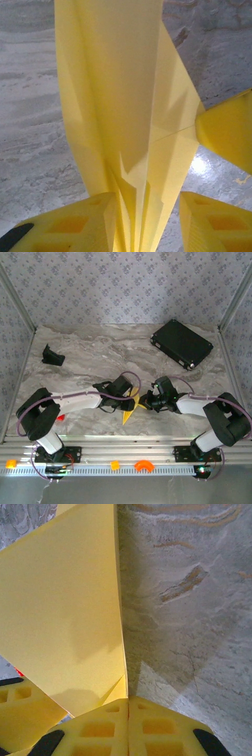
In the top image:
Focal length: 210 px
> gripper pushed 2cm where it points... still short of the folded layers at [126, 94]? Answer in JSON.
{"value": true}
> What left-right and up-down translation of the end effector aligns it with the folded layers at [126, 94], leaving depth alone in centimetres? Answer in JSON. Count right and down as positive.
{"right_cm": -1.2, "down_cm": -3.7}
